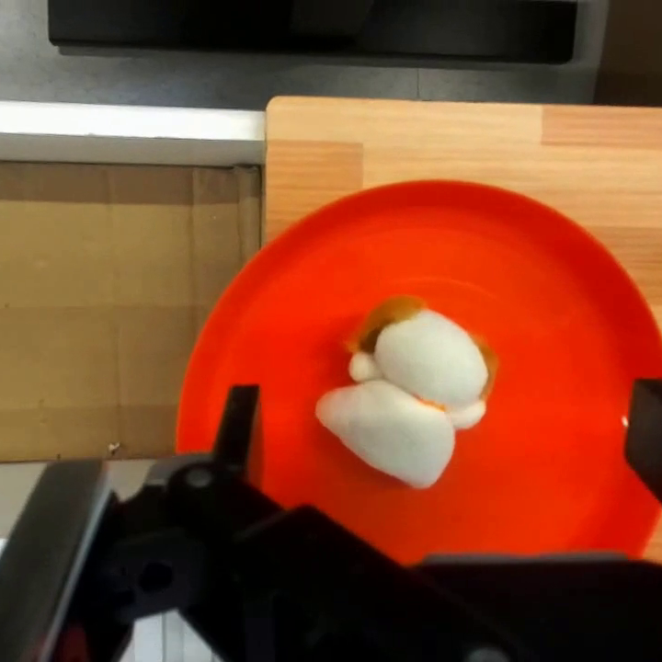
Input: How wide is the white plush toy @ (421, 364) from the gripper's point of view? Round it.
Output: Something like 5 cm.
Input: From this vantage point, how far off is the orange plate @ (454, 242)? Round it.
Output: Maybe 27 cm.
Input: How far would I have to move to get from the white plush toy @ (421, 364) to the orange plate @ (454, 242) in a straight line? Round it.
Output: 6 cm or so.
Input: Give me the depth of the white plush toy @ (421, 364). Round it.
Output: Roughly 24 cm.
